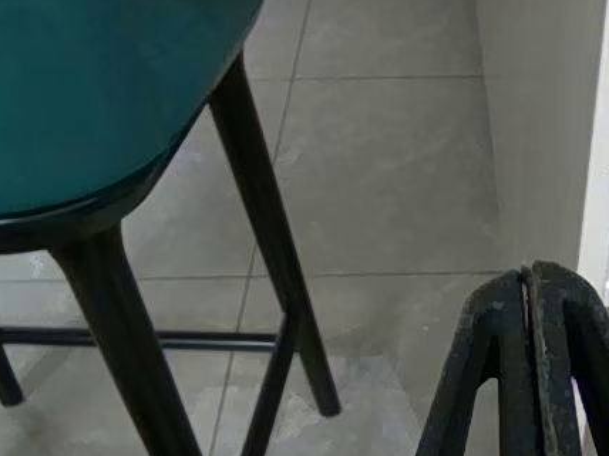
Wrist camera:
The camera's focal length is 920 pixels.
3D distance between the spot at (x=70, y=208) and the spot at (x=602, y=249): 30.2cm
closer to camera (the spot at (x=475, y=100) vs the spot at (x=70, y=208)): the spot at (x=70, y=208)
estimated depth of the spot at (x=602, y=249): 52.3cm
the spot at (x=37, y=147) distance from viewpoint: 50.3cm
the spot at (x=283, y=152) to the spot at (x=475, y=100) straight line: 37.0cm
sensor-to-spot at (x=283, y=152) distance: 163.7cm
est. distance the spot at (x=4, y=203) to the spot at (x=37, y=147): 4.0cm
